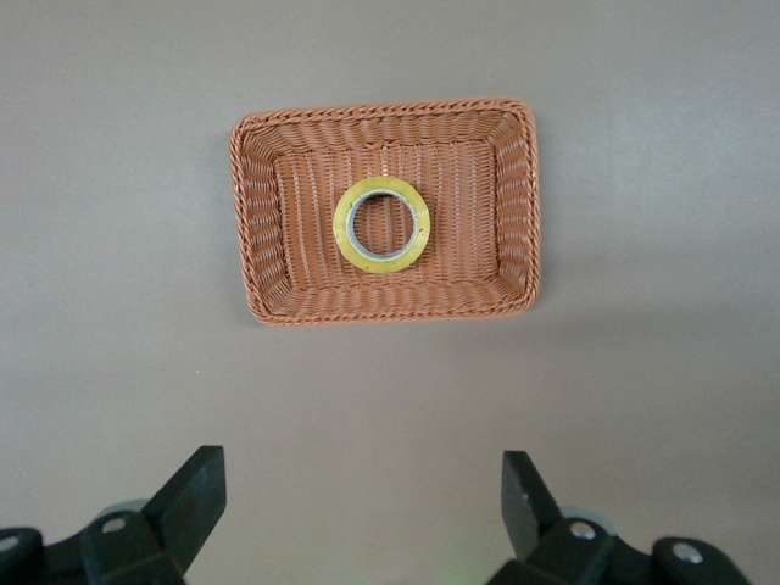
Prompt: Please work out how wide the tape located at <369, 188> is. A rough figure will do.
Response: around 11 cm

Prompt: The basket located at <464, 151>: how wide? A rough figure will do.
Response: around 24 cm

Prompt: Along its longest axis, how long is the basket located at <464, 151>? A rough figure will do.
Response: around 34 cm

